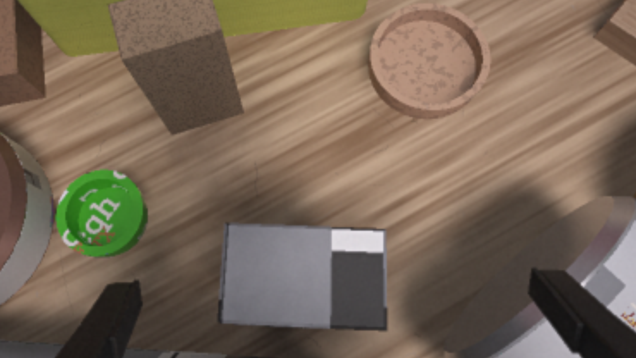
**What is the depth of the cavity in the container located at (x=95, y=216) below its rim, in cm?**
1.2

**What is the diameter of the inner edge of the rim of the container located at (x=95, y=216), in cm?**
2.9

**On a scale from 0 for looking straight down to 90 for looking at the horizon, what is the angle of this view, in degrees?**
15

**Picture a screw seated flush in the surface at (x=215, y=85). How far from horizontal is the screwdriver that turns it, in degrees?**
0

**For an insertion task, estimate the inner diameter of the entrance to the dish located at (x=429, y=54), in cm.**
4.7

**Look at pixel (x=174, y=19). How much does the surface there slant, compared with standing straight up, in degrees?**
90

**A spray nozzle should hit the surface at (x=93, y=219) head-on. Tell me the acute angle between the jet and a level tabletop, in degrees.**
90

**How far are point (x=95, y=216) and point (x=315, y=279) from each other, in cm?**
14.7

